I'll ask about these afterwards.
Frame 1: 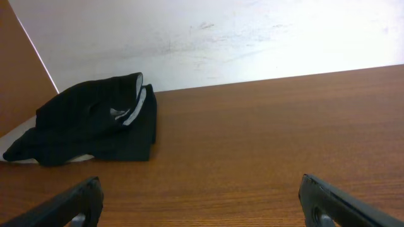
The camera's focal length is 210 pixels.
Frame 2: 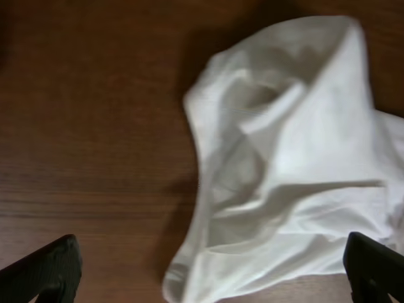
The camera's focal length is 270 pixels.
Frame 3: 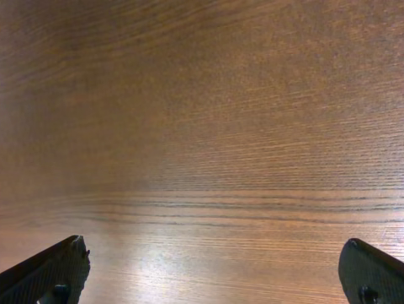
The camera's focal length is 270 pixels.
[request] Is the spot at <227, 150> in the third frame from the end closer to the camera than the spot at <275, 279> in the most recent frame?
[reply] no
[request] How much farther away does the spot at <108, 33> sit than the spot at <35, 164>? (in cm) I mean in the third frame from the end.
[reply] 15.4cm
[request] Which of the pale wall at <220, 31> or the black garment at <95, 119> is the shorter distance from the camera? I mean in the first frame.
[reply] the black garment
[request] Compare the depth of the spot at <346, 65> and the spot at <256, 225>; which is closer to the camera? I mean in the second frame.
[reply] the spot at <346, 65>
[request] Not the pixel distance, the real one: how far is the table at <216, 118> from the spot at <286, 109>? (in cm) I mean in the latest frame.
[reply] 5.8cm
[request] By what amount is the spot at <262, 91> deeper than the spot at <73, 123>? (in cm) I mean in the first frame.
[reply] 12.5cm
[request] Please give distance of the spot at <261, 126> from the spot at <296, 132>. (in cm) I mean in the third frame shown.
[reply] 2.8cm
